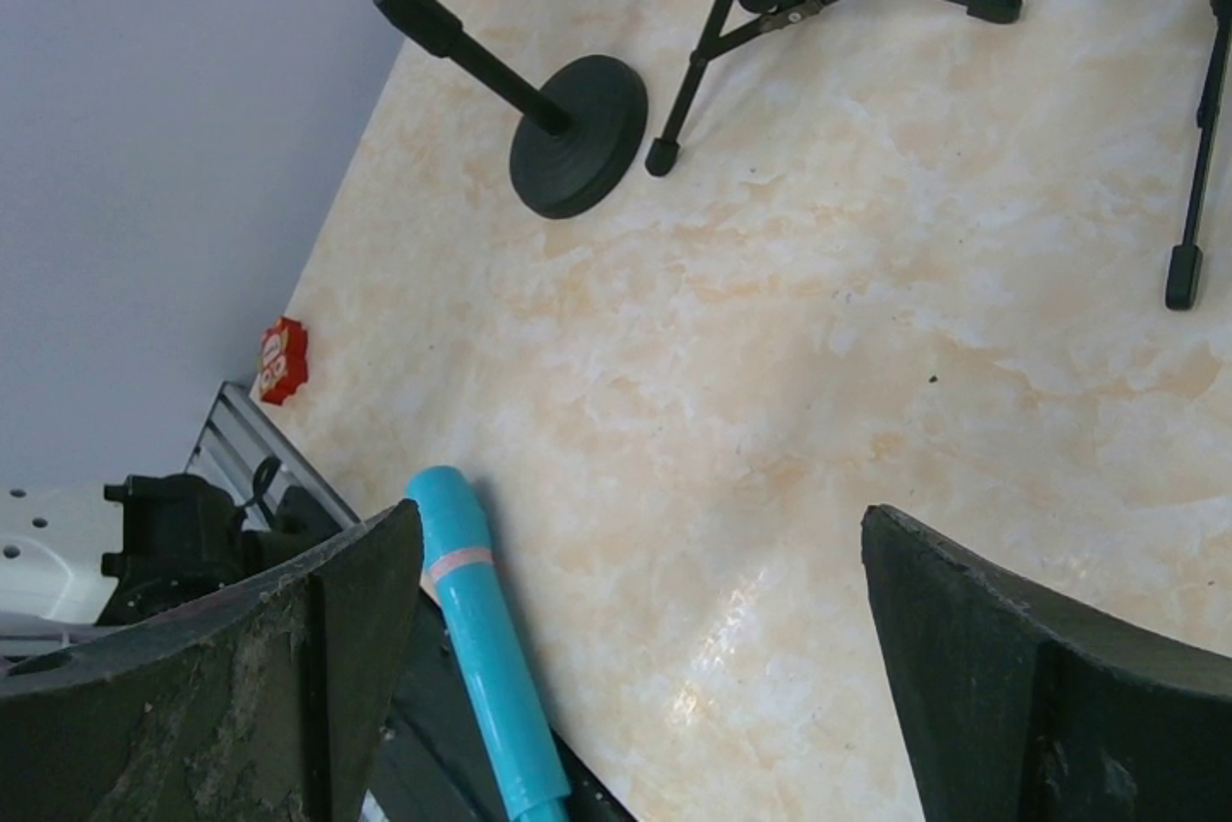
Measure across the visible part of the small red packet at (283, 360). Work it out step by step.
Physical size ≈ 7.5 cm
Endpoints: (283, 317), (283, 401)
Size in pixels = 401 - 317 = 84 px
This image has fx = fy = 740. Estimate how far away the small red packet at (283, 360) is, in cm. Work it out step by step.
Distance = focal length * physical size / size in pixels = 740 * 7.5 / 84 = 66.1 cm
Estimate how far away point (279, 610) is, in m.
0.09
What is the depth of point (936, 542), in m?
0.12
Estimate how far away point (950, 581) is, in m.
0.10
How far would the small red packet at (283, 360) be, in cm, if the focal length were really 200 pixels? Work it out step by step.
Distance = focal length * physical size / size in pixels = 200 * 7.5 / 84 = 17.9 cm
